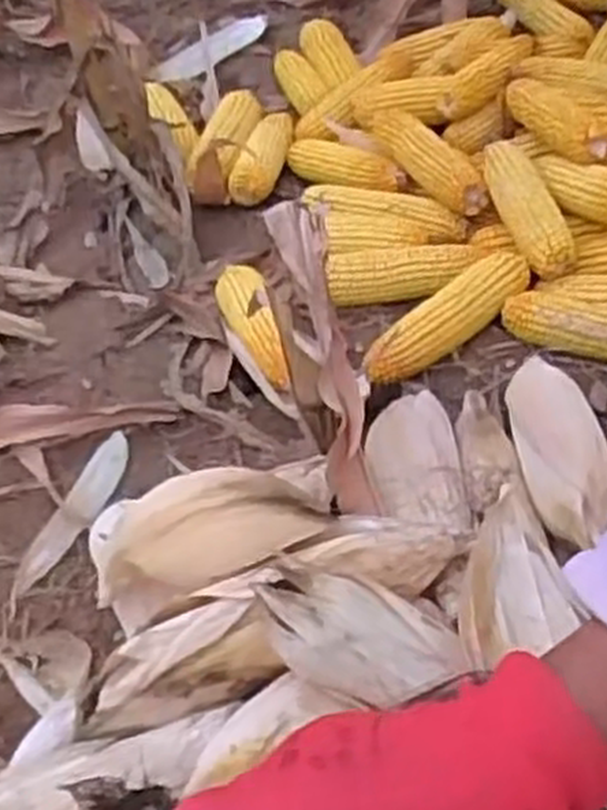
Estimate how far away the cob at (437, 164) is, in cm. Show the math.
Endpoints: (374, 121), (487, 204)
True size ≈ 16.6 cm
Size in pixels = √((487 - 374)² + (204 - 121)²) = 140 px
Focal length ≈ 1020 px
Distance = focal length · true size / size in pixels = 1020 · 16.6 / 140 = 120.9 cm
